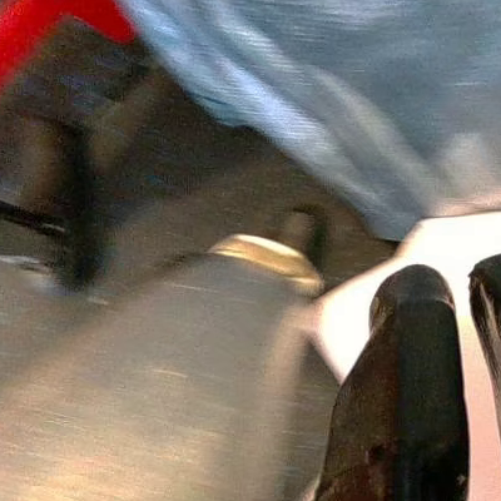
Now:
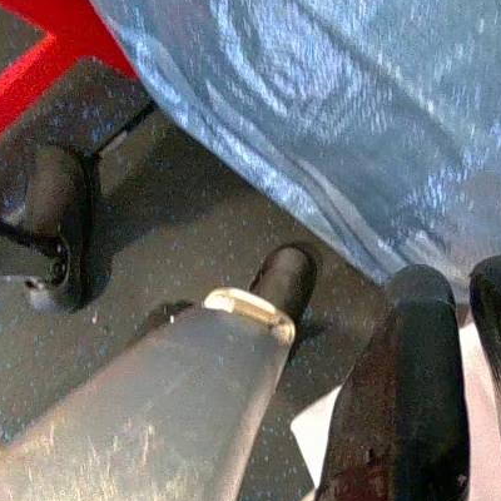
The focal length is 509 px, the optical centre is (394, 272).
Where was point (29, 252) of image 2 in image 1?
[28, 233]
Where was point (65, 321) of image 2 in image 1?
[66, 303]
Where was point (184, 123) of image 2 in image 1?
[182, 63]
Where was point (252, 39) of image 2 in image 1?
out of view
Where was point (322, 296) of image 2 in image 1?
[333, 259]
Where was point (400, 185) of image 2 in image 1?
[446, 73]
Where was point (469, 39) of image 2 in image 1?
out of view
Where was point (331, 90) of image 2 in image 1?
out of view
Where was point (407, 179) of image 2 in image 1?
[456, 61]
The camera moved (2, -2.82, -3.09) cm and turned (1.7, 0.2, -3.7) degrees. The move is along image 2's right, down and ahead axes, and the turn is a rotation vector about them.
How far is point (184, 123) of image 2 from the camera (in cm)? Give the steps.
In image 1: (182, 63)
Lens distortion: small
With the camera's turn undone = (182, 63) rotated by (-1.7, -0.2, 3.7) degrees = (196, 67)
Parallax in y = 67 - 123 = -56 px
Pixels from centre = 67 - 272 = -205 px
Depth = (focal length × move down - pixels from centre × move ahead) / parallax = (509 × (-2.82) - (-205) × (-3.09)) / (-56) = (-1435.38 - 633.45) / (-56) = -2068.83 / (-56) = 36.9 cm
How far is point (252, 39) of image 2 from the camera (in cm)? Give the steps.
In image 1: out of view, so can't triangulate
Depth ≈ 19.0 cm
